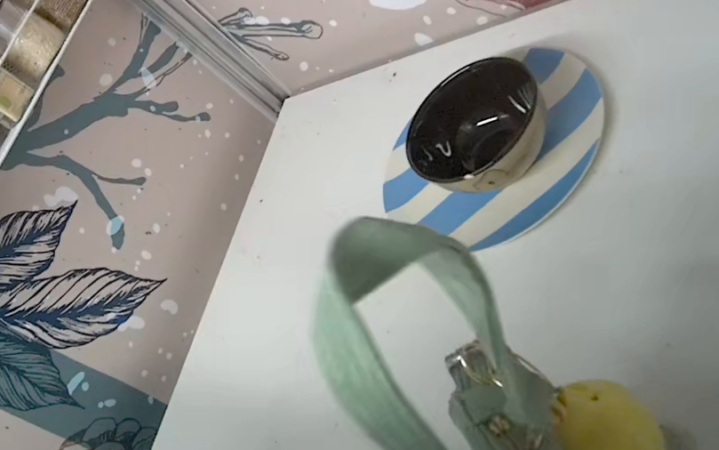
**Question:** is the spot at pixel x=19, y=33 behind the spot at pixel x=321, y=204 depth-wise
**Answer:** no

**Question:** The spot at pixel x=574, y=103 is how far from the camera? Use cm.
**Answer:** roughly 55.7 cm

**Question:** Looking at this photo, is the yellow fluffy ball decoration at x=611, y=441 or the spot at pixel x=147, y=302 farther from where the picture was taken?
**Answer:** the spot at pixel x=147, y=302

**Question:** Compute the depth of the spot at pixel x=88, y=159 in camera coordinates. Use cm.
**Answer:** roughly 72.4 cm

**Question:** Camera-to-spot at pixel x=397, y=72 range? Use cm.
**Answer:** roughly 74.3 cm

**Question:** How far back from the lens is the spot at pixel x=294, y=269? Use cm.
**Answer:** roughly 68.9 cm

